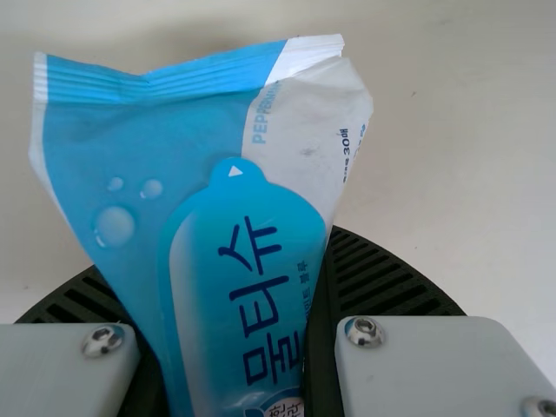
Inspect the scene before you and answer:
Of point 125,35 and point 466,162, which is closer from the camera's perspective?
point 125,35

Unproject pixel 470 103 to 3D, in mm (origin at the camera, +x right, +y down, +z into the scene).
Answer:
(104, -53, 181)

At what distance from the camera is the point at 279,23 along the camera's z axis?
15.3cm

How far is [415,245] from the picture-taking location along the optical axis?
17.2 centimetres

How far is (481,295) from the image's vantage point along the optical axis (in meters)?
0.183

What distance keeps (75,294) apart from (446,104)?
18.3 centimetres

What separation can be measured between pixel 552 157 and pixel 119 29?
9.31 inches

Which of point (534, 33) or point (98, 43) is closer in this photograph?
point (98, 43)

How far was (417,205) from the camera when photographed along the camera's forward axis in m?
0.172

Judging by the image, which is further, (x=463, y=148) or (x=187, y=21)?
(x=463, y=148)

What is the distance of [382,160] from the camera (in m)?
0.167

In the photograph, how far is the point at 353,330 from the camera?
0.067 metres

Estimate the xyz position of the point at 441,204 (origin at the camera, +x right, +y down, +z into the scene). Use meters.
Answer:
(0.085, 0.001, 0.176)

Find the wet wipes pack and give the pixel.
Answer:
(209, 200)

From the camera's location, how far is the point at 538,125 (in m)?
0.193

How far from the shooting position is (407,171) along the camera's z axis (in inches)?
6.71

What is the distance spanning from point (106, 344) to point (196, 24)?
0.130m

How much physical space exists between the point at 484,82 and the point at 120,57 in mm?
183
